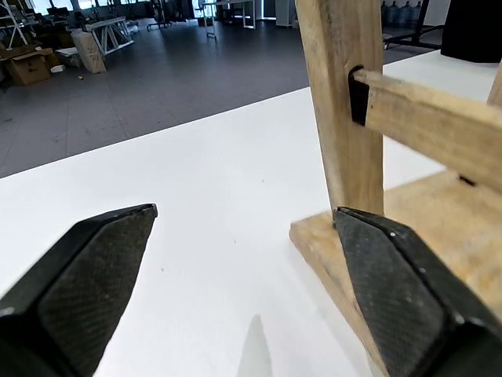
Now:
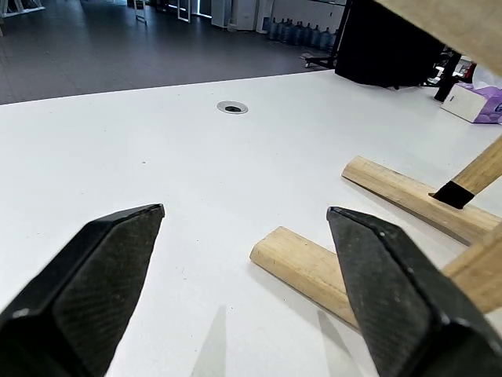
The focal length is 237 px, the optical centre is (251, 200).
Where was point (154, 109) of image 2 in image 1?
[257, 126]
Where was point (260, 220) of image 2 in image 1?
hidden
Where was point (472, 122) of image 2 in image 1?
out of view
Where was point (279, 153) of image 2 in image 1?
[398, 159]
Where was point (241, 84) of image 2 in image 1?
hidden
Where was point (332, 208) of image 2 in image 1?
on the gripper
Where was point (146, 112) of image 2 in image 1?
[251, 130]
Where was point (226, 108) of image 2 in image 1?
hidden
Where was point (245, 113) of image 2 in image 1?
hidden
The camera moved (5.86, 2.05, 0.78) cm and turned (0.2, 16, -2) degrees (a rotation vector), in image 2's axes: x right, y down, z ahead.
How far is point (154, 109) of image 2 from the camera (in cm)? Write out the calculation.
In image 1: (257, 126)
Lens distortion: small
Without the rotation = (257, 126) rotated by (-0.2, -16, 2) degrees = (192, 124)
Disparity in x = 192 - 154 = 38 px
Pixels from centre = 192 - 251 = -59 px
Depth = (focal length * move right - pixels from centre * move ahead) / disparity = (237 * 5.86 - (-59) * 0.78) / 38 = (1388.82 - (-46.02)) / 38 = 1434.84 / 38 = 37.8 cm
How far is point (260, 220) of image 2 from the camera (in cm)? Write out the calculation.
In image 1: hidden, so can't triangulate
Depth by eye ~ 23.6 cm
